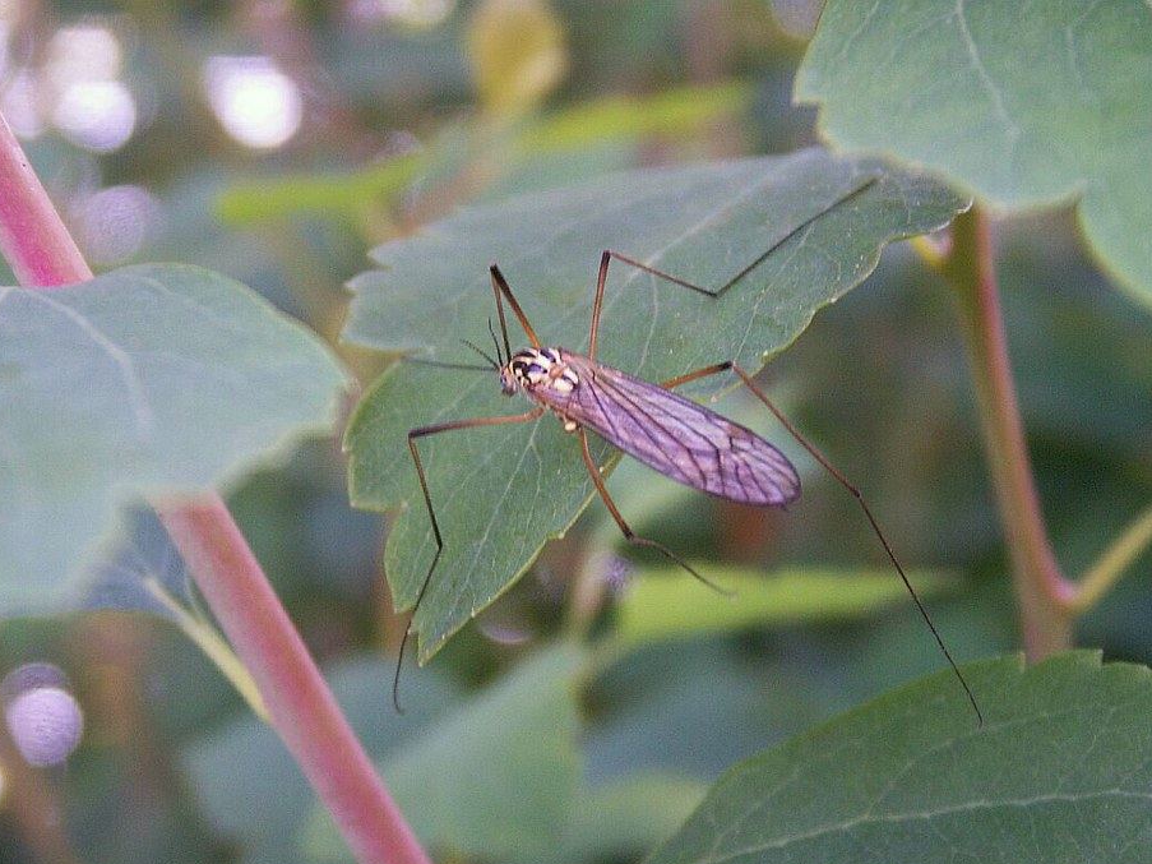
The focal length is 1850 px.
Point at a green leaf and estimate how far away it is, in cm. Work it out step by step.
Pixel: (633, 338)
Edges: (351, 495), (852, 161)
Size in pixels = √((852 - 351)² + (495 - 161)²) = 602 px
Actual size ≈ 3.0 cm
Distance = focal length × actual size / size in pixels = 1850 × 3.0 / 602 = 9.2 cm
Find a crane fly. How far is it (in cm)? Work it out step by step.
Pixel: (641, 433)
Edges: (479, 349), (975, 700)
Size in pixels = √((975 - 479)² + (700 - 349)²) = 608 px
Actual size ≈ 3.5 cm
Distance = focal length × actual size / size in pixels = 1850 × 3.5 / 608 = 10.6 cm
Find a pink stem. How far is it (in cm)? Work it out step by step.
Pixel: (1008, 440)
Edges: (961, 217), (1050, 652)
Size in pixels = √((1050 - 961)² + (652 - 217)²) = 444 px
Actual size ≈ 2.4 cm
Distance = focal length × actual size / size in pixels = 1850 × 2.4 / 444 = 10.0 cm
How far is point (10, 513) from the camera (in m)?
0.071
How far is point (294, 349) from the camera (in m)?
0.077
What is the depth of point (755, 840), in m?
0.092
